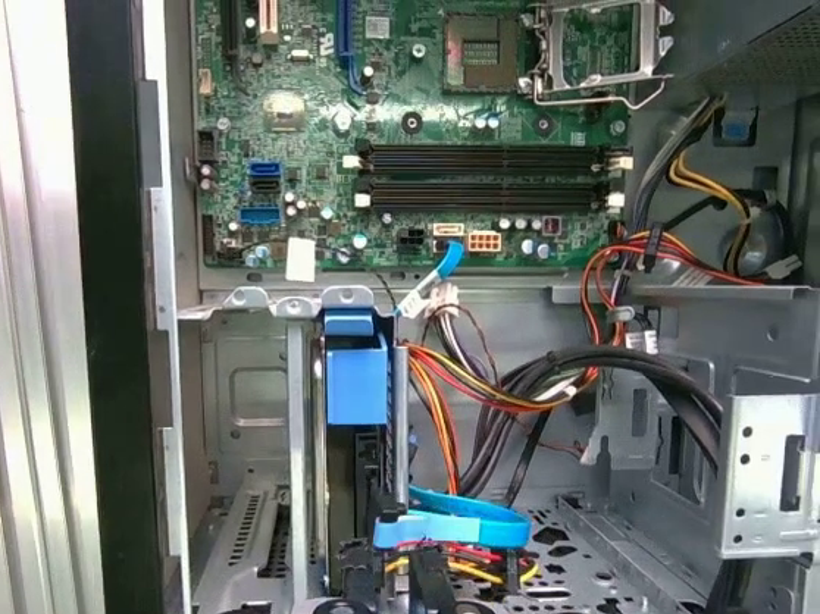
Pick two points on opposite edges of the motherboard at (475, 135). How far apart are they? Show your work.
Actual span ≈ 24.9 cm
Opposite edges: (197, 135), (626, 135)
Span in pixels = 626 − 197 = 429 px
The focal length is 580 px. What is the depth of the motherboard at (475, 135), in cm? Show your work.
Distance from the camera = focal length × actual span ÷ span in pixels = 580 × 24.9 ÷ 429 = 33.7 cm
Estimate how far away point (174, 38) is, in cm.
29.5
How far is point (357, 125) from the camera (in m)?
0.333
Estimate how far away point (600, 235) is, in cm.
34.7
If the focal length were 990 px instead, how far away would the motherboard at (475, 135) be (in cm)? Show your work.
Distance from the camera = focal length × actual span ÷ span in pixels = 990 × 24.9 ÷ 429 = 57.5 cm
